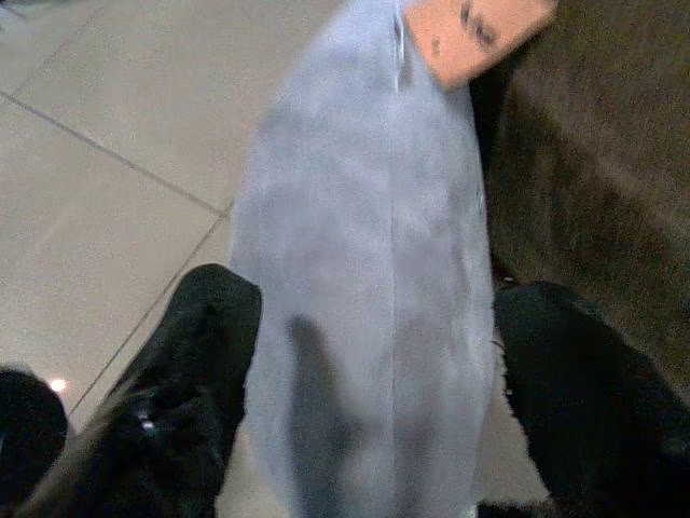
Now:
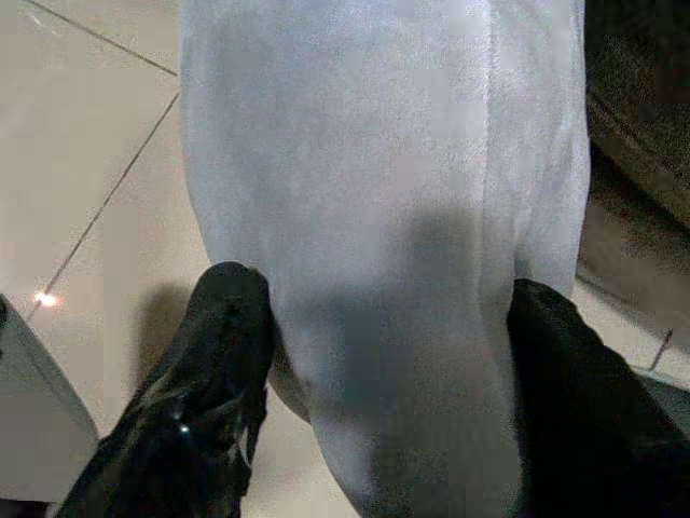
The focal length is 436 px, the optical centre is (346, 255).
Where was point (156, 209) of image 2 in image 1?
hidden
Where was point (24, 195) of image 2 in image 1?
[76, 306]
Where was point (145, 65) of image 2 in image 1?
[187, 200]
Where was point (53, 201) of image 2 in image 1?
[99, 312]
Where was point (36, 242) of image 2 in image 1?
[80, 347]
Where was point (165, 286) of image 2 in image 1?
hidden
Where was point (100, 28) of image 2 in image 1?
[155, 170]
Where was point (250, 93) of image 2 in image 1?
[273, 321]
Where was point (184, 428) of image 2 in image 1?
on the gripper
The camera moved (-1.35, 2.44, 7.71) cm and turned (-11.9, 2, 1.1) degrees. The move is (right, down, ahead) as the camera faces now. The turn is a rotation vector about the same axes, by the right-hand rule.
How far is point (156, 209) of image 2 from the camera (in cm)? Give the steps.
Match in image 1: hidden, so can't triangulate
Depth: about 48.1 cm
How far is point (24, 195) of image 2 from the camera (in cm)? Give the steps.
Match in image 1: (76, 306)
Lens distortion: small
Corrected for the turn = (76, 306) rotated by (11.9, -2, -1.1) degrees = (56, 221)
Shift in x = 56 - 24 = 32 px
Pixels from centre = 56 - 346 = -290 px
Depth = (focal length * move right - pixels from centre * move ahead) / shift = (436 * (-1.35) - (-290) * 7.71) / 32 = (-588.6 - (-2235.9)) / 32 = 1647.3 / 32 = 51.5 cm
